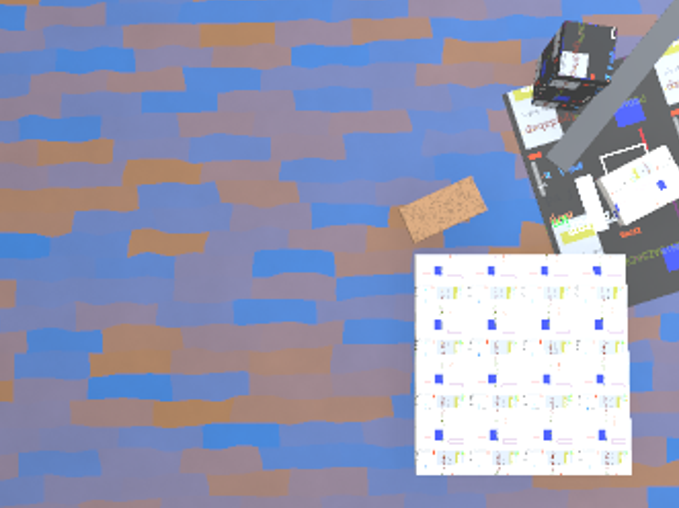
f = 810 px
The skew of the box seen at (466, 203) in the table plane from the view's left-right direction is 24°.
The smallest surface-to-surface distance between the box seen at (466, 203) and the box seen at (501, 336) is 0.012 m.
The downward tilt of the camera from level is 86°.
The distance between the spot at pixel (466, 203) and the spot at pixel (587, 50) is 0.206 m.
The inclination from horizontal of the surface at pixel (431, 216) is 0°.
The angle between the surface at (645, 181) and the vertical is 90°.
